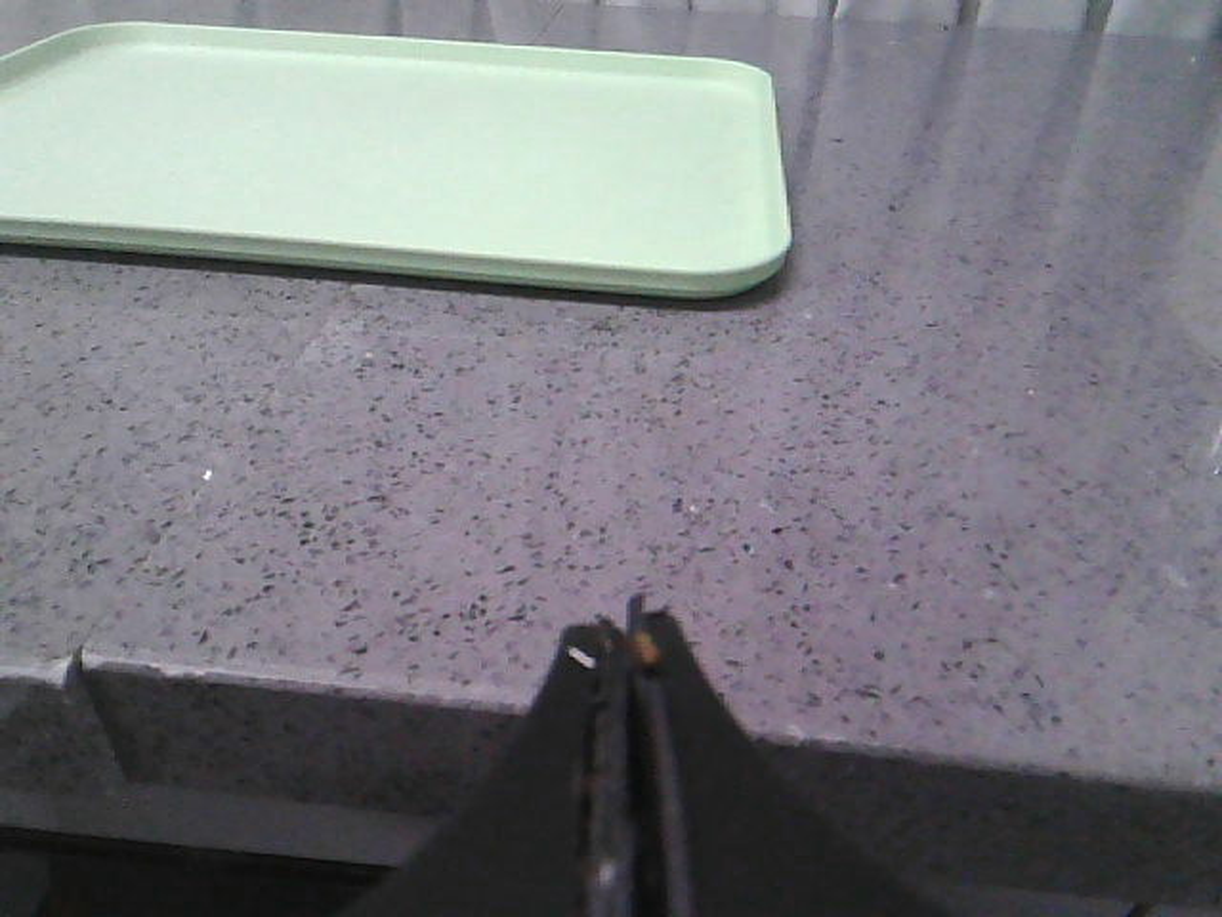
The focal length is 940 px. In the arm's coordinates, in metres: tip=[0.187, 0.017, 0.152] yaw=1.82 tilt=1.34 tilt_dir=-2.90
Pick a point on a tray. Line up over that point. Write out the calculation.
Tray: at (384, 155)
Where the gripper would land: (627, 908)
Error right in the picture ≈ -0.096 m
Error up in the picture ≈ 0.316 m
Picture right, in the arm's axes = (cos(yaw), sin(yaw)) = (cos(1.82), sin(1.82)) = (-0.247, 0.969)
Picture up, in the arm's axes = (-sin(yaw), cos(yaw)) = (-0.969, -0.247)
Move = error right * picture right + error up * picture up = -0.096 * (-0.247, 0.969) + 0.316 * (-0.969, -0.247) = (-0.282, -0.171) m
New position = tip + move = (0.187, 0.017) + (-0.282, -0.171) = (-0.095, -0.154) m
Length of the move = sqrt((-0.282)^2 + (-0.171)^2) = 0.330 m
Lined up to begin with (within 0.02 m)? 0.330 >= 0.02, so no
